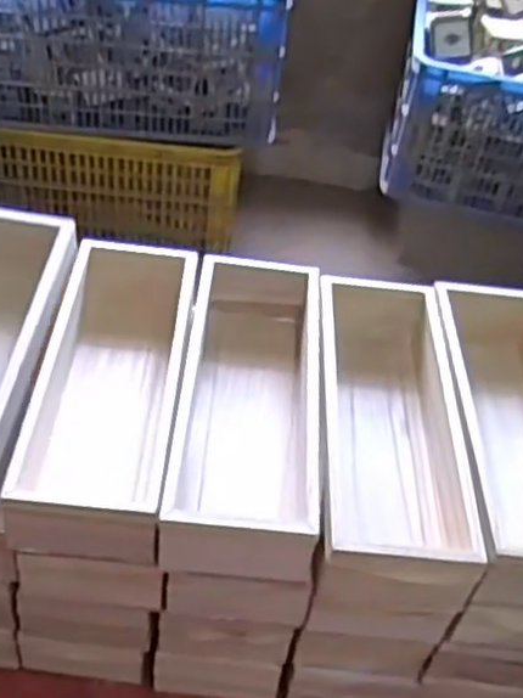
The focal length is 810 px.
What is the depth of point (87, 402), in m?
0.608
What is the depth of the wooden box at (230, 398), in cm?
63.4
